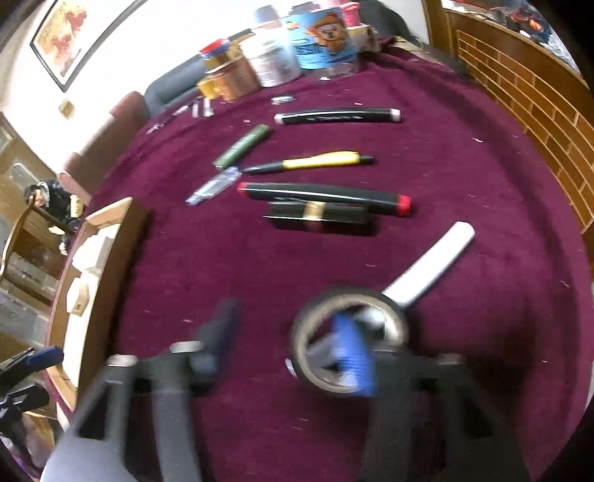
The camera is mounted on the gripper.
Comparing the green lighter at (241, 147) and the black tube at (319, 217), the smaller distance from the camera belongs to the black tube.
Out of the red-capped marker at (323, 195) and the black marker at (338, 115), the one further from the camera is the black marker.
Ranking the yellow pen at (319, 159) and the white marker at (434, 260) by depth, the farther comes out as the yellow pen.
The camera's distance to the surface at (284, 316) comes out to 14.8 cm.
Seen from the camera, the surface at (240, 138) lies at a depth of 28.7 cm.
When the surface at (456, 197) and the surface at (319, 402) are compared by camera distance, the farther is the surface at (456, 197).
The real-world distance between the red-capped marker at (323, 195) and the yellow pen at (319, 159) is approximately 5.0 cm.
